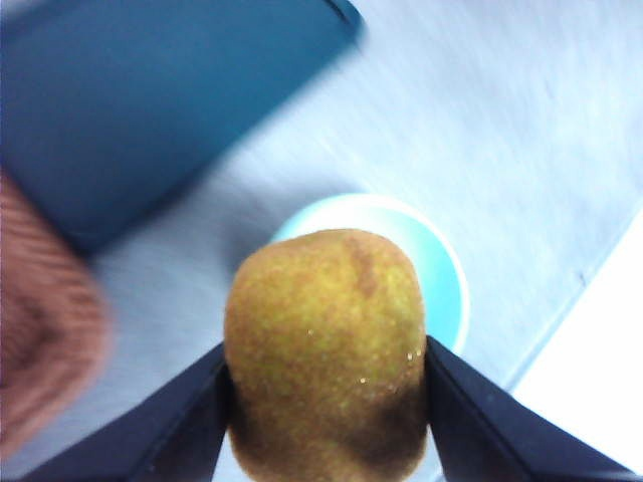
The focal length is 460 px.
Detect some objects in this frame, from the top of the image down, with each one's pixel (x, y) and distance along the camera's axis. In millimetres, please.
brown basket: [19, 210]; 218 mm
light blue plate: [443, 285]; 273 mm

